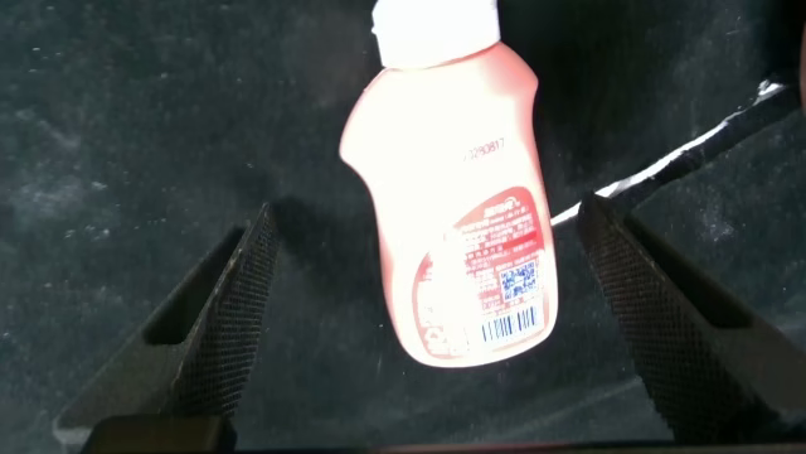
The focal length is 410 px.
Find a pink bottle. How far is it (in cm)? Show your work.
Position in the image: (450, 208)
Endpoints: (368, 189), (541, 171)
Apparent span = sqrt((541 - 368)^2 + (189 - 171)^2) = 174 px
True span: about 4.4 cm
Depth = focal length * true span / apparent span = 410 * 4.4 / 174 = 10.4 cm
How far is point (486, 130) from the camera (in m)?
0.092
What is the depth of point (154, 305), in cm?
13.9
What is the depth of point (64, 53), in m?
0.101
